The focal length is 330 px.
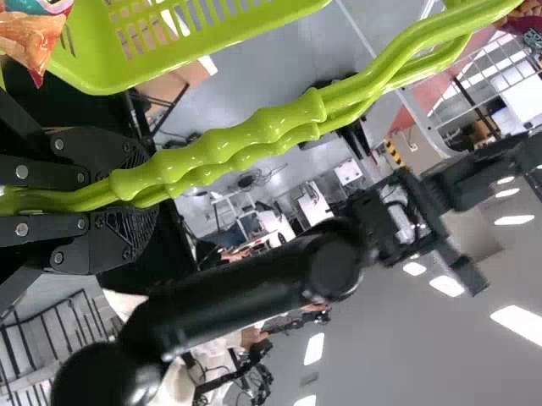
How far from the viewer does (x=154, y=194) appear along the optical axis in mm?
173

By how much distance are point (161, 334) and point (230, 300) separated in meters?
0.08

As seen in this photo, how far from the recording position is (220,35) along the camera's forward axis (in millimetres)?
360

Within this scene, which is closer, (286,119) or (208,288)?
(286,119)

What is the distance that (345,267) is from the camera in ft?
1.20

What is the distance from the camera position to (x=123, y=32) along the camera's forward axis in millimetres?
363

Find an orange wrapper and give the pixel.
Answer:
(30,42)

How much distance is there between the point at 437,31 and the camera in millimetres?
147

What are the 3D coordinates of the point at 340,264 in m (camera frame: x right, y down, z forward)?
(0.077, 0.071, 0.366)

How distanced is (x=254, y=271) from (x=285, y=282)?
3.8cm

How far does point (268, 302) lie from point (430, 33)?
0.967 feet

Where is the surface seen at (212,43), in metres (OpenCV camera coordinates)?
(-0.063, -0.170, 0.361)

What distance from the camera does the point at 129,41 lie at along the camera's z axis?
0.36 m

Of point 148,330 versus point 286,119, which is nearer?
point 286,119

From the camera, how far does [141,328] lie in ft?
1.20

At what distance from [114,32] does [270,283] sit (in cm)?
32.4

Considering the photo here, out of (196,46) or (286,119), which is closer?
(286,119)

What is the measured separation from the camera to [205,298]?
36.6cm
